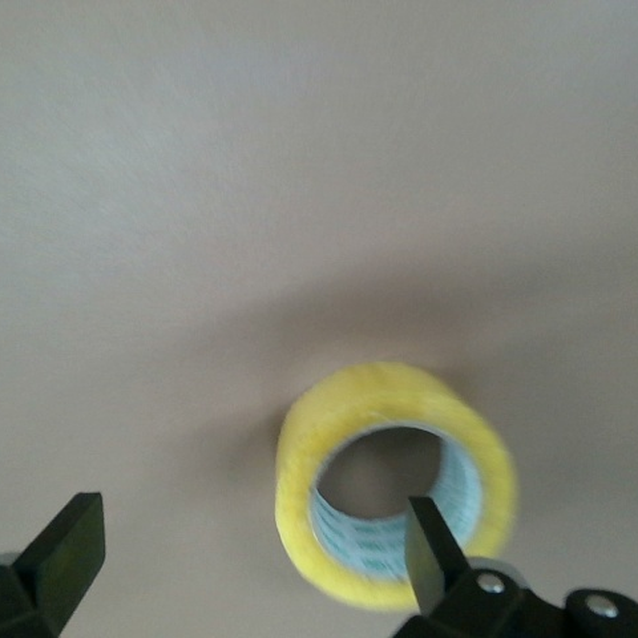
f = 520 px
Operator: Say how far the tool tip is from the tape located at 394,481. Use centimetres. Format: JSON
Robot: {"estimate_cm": 13.7}
